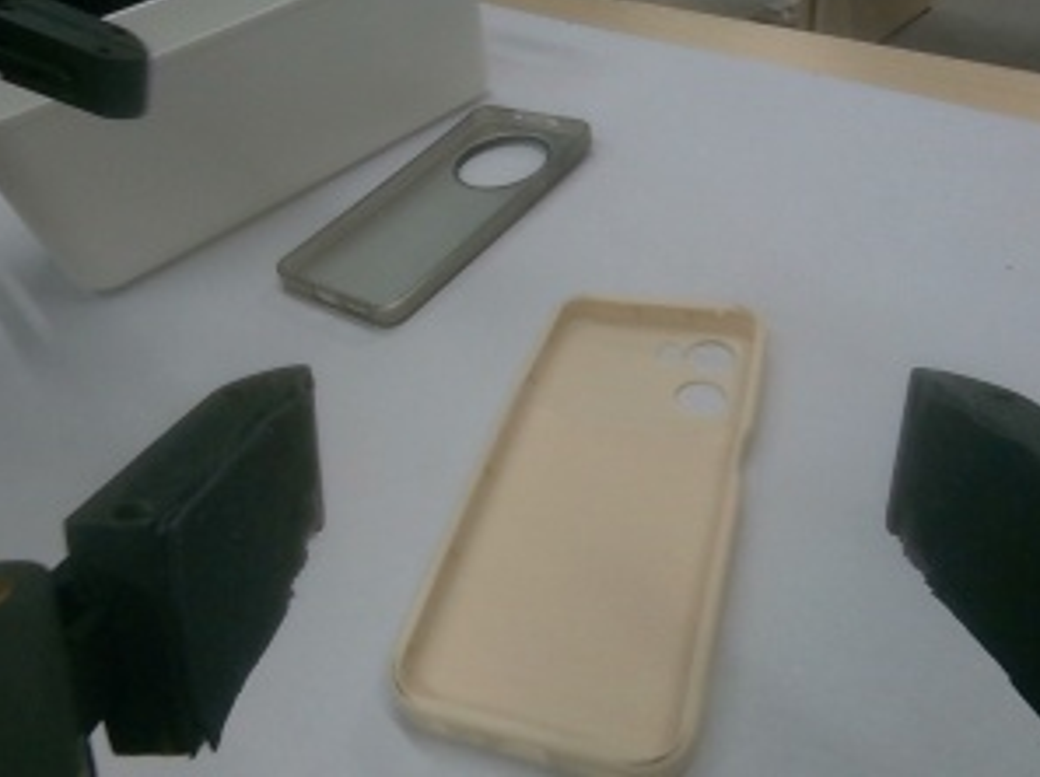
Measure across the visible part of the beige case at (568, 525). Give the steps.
Actual span ≈ 8.2 cm
Edge pixels: (464, 507), (729, 554)
Span in pixels = √((729 − 464)² + (554 − 507)²) = 269 px
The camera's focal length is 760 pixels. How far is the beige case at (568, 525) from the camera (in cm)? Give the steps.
Depth = focal length × actual span ÷ span in pixels = 760 × 8.2 ÷ 269 = 23.2 cm
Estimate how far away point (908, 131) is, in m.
0.371
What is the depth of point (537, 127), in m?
0.427
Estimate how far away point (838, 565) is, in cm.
21.1
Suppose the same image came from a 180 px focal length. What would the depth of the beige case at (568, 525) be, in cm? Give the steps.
Depth = focal length × actual span ÷ span in pixels = 180 × 8.2 ÷ 269 = 5.5 cm
